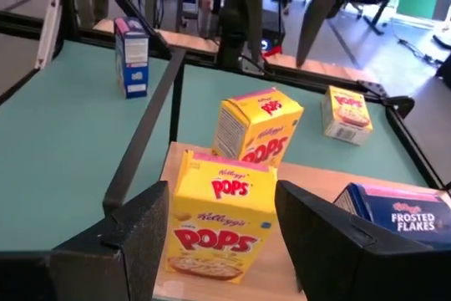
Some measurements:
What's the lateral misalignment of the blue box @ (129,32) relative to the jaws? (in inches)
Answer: 5.0 in left
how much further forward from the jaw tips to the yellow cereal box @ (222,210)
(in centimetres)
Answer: approximately 5.8 cm
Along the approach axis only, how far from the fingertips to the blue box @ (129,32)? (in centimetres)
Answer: approximately 37.1 cm
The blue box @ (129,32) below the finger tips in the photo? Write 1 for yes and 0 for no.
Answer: 0
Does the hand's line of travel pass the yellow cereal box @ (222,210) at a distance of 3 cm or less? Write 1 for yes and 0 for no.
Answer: 0
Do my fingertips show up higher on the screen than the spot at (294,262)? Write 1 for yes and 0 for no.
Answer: 1
